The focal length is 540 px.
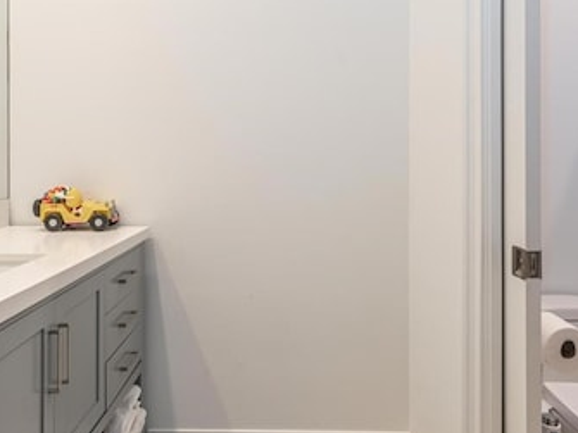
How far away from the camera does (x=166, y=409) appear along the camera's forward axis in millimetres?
2069

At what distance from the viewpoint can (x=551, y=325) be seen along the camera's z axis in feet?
5.40

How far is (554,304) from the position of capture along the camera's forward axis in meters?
1.86

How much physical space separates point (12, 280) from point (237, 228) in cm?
101

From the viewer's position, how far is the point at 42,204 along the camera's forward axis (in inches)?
73.5

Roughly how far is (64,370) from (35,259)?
341 mm

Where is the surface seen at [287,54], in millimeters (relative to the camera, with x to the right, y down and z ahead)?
(-8, -608, 1968)

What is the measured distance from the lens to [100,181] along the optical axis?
1.99 meters

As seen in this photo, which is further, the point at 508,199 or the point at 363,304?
the point at 363,304

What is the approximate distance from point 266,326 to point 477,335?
2.91ft

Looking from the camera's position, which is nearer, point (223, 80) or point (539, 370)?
point (539, 370)

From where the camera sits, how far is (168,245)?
6.62 feet

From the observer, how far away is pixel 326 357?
6.79 feet

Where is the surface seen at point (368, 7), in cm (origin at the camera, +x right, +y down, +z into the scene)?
(29, -78, 196)

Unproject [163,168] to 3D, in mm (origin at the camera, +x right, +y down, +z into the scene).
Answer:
(-473, -183, 1991)

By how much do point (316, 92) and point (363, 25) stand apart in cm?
30

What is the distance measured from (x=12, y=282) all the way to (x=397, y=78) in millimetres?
1470

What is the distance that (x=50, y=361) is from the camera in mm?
1171

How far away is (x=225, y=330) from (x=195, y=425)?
1.20 ft

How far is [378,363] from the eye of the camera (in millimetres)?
2072
